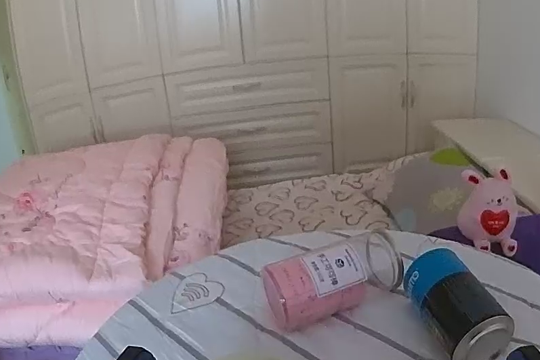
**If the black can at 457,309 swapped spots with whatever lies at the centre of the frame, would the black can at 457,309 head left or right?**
Left

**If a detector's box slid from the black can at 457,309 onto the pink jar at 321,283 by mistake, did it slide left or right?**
Left

